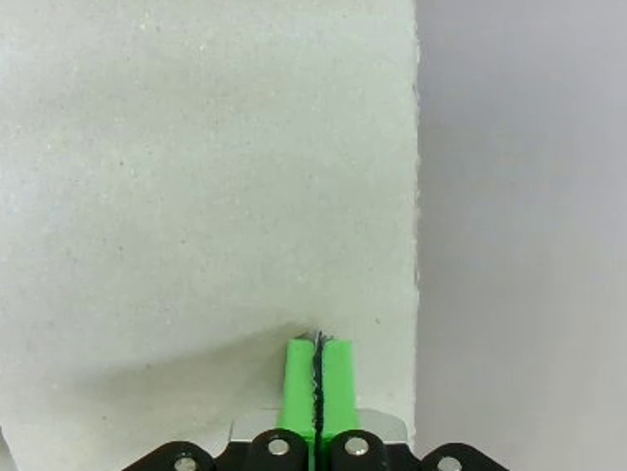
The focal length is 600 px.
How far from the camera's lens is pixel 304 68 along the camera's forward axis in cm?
12.7

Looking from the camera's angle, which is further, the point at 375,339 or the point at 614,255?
the point at 614,255

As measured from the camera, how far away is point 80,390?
142 millimetres

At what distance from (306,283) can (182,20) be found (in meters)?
0.067

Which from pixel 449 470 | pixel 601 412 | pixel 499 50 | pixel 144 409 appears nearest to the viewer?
pixel 449 470

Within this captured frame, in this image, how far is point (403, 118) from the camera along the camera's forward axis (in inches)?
5.29

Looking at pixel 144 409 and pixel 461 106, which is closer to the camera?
pixel 144 409

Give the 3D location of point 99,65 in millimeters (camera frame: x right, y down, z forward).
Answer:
(-44, -35, 115)

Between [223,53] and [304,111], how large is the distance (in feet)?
0.071

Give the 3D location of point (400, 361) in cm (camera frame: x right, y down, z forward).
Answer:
(2.3, 3.3, 15.5)

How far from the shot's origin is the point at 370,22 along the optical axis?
0.426 ft

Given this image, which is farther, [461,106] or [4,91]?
[461,106]

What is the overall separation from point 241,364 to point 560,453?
212 millimetres

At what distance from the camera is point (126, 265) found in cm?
13.3

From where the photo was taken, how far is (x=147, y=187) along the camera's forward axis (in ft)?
0.417

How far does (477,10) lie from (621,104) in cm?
7.4

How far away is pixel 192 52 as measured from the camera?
119 millimetres

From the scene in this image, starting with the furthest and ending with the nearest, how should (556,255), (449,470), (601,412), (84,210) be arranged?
(601,412), (556,255), (84,210), (449,470)

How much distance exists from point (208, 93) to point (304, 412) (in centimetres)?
7.0

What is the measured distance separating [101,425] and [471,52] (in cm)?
17.7

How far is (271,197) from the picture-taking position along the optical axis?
13.4 cm

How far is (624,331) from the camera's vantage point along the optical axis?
25.6 centimetres

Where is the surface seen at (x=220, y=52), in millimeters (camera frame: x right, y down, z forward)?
(-19, -38, 120)
